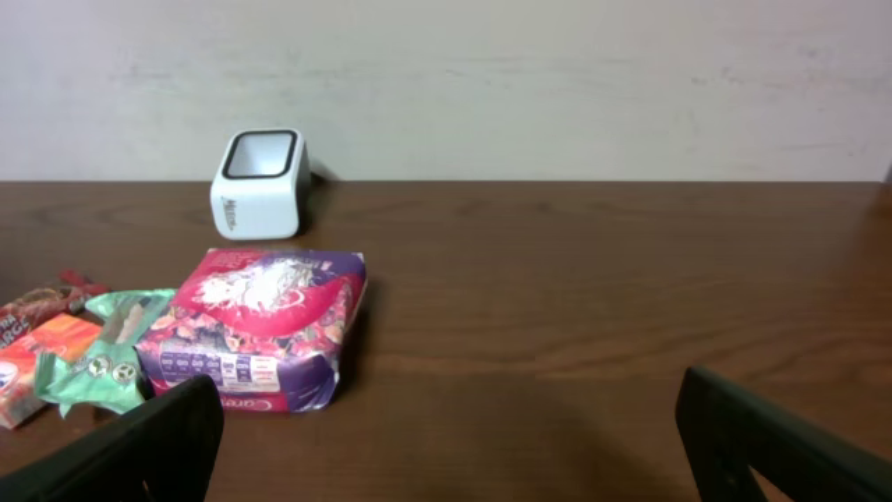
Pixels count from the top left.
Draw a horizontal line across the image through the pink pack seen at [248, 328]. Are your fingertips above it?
Nope.
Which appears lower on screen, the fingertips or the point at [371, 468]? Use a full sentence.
The point at [371, 468] is lower in the 2D image.
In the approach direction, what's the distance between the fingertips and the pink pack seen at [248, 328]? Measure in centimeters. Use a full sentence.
The fingertips would draw level with the pink pack seen at [248, 328] after a forward move of 15.9 cm.
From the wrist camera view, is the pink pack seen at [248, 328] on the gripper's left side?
yep
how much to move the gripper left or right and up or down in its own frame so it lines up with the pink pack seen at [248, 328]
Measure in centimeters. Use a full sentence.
In the gripper frame, pointing the fingers straight at the pink pack seen at [248, 328] calls for a shift of 12.0 cm left and 8.8 cm down.
